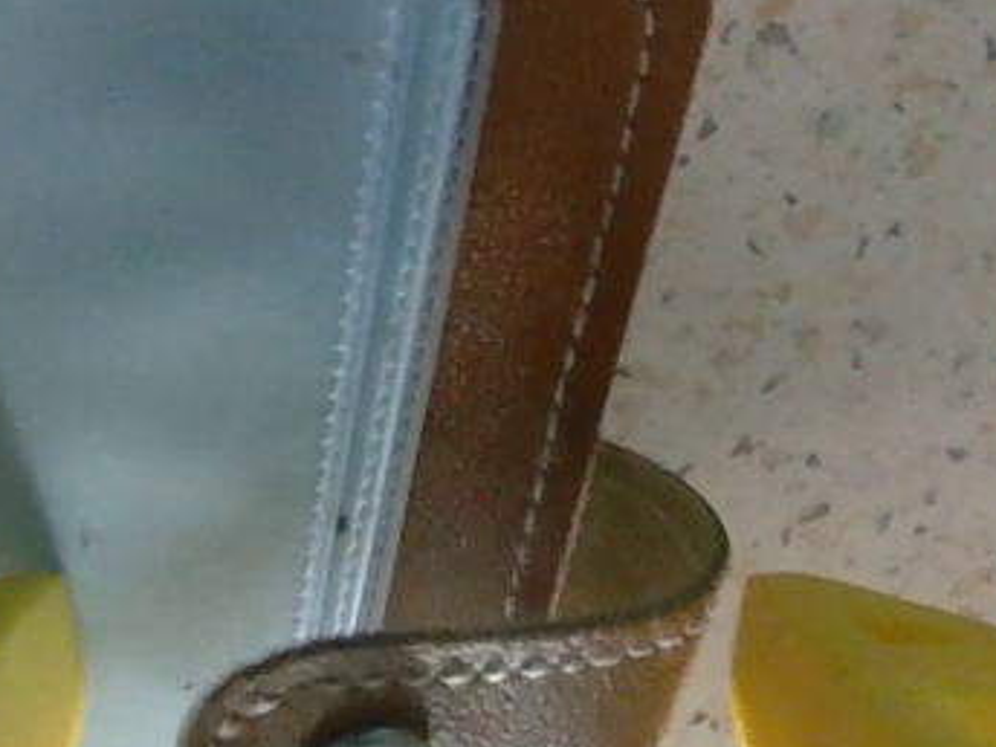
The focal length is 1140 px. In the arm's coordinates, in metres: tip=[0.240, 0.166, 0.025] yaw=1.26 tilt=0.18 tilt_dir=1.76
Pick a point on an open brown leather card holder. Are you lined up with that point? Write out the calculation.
Open brown leather card holder: at (574, 201)
Going straight down, the gripper lands at: (406, 632)
Error right in the image ≈ 0.013 m
Error up in the image ≈ 0.036 m
Image right, in the arm's axes = (cos(yaw), sin(yaw)) = (cos(1.26), sin(1.26)) = (0.306, 0.952)
Image up, in the arm's axes = (-sin(yaw), cos(yaw)) = (-0.952, 0.306)
Move = error right · image right + error up · image up = 0.013 · (0.306, 0.952) + 0.036 · (-0.952, 0.306) = (-0.030, 0.023) m
Target = tip + move = (0.240, 0.166) + (-0.030, 0.023) = (0.210, 0.189) m
Distance to move = √((-0.030)² + 0.023²) = 0.038 m
Lined up (within 0.02 m)? 0.038 ≥ 0.02, so no
